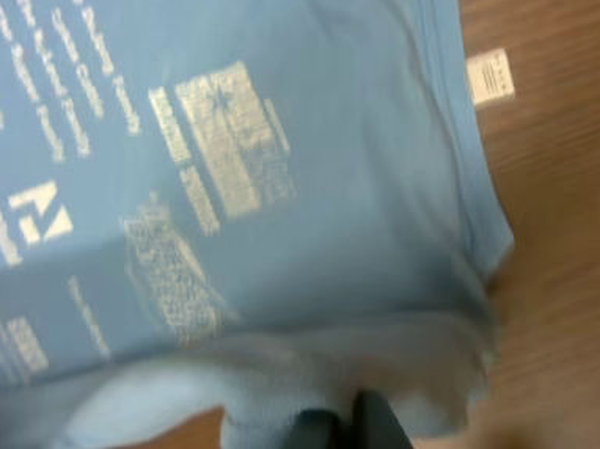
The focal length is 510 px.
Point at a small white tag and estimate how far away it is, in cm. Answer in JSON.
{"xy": [492, 83], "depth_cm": 29.4}
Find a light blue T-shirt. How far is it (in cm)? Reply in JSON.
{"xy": [167, 167], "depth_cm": 33.7}
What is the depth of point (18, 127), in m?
0.351
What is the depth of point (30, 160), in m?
0.353
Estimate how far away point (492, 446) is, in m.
0.329
